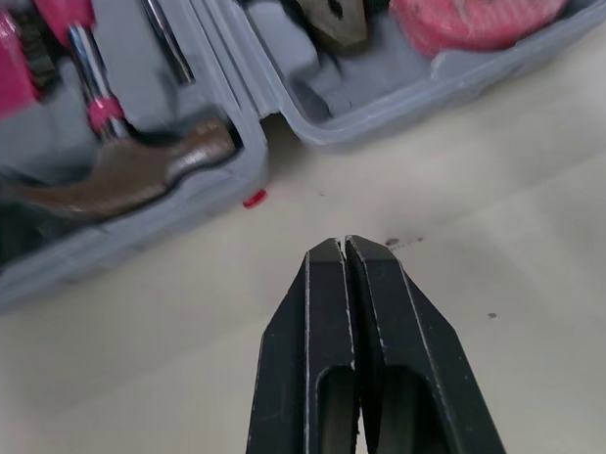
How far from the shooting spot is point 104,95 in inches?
5.30

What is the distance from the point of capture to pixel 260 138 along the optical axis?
0.400ft

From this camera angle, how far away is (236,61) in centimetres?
13.1

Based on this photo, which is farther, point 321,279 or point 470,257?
point 470,257

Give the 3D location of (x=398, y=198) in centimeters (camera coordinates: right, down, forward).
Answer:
(3.2, -1.0, 13.0)

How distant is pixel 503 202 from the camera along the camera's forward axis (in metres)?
0.127

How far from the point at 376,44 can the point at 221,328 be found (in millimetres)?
113

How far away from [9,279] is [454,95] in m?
0.155

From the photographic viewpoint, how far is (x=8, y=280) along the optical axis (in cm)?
12.0

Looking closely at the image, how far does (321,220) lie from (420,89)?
0.053 meters

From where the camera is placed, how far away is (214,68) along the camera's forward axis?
0.427 feet

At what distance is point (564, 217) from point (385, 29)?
9.0 centimetres

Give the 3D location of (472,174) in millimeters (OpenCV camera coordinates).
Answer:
(58, -18, 130)

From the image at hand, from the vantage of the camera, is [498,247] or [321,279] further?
[498,247]

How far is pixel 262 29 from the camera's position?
0.432 ft

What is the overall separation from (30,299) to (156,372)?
47 millimetres

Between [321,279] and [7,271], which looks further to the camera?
[7,271]

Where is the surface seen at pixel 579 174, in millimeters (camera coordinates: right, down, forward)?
(93, -18, 127)

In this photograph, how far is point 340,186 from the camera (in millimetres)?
132

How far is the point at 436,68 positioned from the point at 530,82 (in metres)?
0.039

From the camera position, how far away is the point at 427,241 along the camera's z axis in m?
0.126
